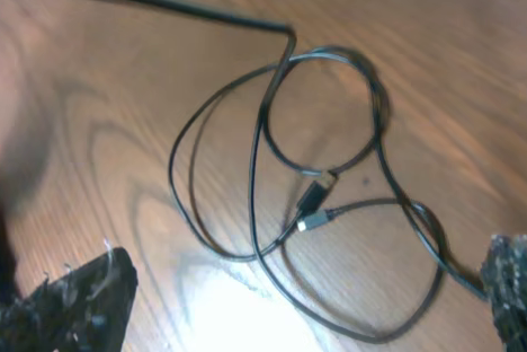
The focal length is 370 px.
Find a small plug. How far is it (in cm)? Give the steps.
Position in the image: (319, 218)
Edges: (297, 227), (329, 214)
Size in pixels = √((329 - 297)² + (227 - 214)²) = 35 px
True size ≈ 3.0 cm
Distance from the camera = focal length · true size / size in pixels = 370 · 3.0 / 35 = 31.7 cm
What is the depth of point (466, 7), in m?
0.335
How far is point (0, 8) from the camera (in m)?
0.585
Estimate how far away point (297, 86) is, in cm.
36.2
